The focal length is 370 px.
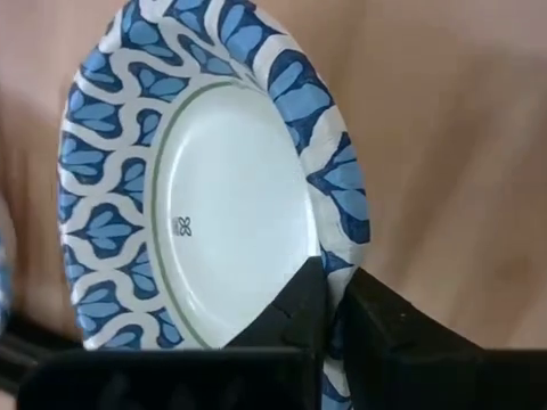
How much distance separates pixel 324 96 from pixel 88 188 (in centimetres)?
13.4

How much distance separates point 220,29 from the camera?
0.347ft

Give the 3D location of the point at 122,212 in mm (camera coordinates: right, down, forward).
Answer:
(-74, 4, 185)

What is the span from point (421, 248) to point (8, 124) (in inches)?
11.02

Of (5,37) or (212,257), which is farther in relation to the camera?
(5,37)

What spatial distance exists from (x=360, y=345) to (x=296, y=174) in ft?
0.249

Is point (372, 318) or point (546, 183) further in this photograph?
point (546, 183)

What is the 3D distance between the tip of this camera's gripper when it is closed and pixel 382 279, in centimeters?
12.4

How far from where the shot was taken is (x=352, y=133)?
196 millimetres

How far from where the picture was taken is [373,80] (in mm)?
184

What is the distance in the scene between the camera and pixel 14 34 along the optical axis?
0.767ft

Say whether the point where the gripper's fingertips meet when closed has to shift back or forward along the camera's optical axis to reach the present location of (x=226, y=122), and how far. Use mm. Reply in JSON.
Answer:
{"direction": "forward", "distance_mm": 50}

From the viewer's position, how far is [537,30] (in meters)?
0.157

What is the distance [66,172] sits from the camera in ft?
0.563

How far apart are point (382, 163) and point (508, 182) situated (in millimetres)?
65

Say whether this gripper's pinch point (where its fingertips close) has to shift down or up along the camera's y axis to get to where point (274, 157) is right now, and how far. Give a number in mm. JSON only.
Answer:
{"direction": "up", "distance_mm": 39}

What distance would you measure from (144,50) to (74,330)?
261 mm

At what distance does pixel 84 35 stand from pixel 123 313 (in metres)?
0.160

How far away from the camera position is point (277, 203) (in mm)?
148

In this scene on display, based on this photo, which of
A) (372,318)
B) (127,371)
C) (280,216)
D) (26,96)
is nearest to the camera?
(127,371)

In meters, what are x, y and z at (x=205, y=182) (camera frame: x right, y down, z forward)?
(-0.031, -0.010, 0.174)

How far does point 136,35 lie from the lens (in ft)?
0.448

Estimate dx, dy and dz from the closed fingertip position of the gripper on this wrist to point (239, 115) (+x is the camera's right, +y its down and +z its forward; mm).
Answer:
(-30, -57, 44)

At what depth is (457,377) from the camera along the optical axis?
38 millimetres

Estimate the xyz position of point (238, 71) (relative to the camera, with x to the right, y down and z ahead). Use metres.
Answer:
(-0.012, -0.049, 0.135)

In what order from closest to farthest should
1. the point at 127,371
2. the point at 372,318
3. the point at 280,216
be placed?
the point at 127,371 < the point at 372,318 < the point at 280,216

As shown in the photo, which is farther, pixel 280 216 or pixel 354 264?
pixel 280 216
